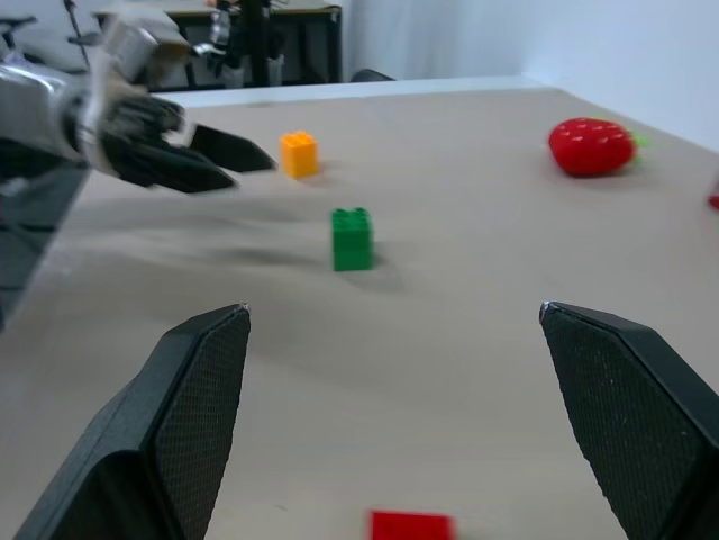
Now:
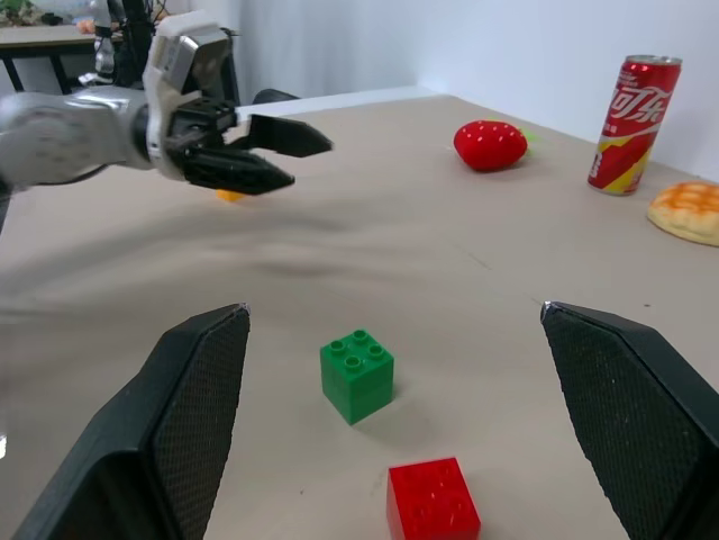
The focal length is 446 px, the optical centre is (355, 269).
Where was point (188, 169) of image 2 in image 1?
moved
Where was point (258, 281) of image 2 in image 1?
[301, 266]
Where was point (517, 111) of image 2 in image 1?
[634, 112]
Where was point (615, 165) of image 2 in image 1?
out of view
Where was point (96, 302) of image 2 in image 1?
[142, 264]
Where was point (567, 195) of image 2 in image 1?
[677, 214]
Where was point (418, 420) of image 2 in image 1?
[432, 451]
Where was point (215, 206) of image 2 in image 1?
[278, 182]
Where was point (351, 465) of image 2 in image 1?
[344, 487]
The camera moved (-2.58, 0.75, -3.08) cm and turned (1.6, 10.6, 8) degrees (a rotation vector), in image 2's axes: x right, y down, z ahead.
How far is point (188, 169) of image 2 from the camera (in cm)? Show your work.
Match in image 1: it moved, so can't triangulate
Depth ≈ 33.4 cm
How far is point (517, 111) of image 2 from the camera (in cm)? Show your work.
Match in image 1: (634, 112)
Lens distortion: small
Without the rotation = (634, 112) rotated by (-1.6, -10.6, -8) degrees = (508, 110)
Disparity in x = 508 − 517 = -9 px, too small to triangulate
Depth ≈ 78.8 cm
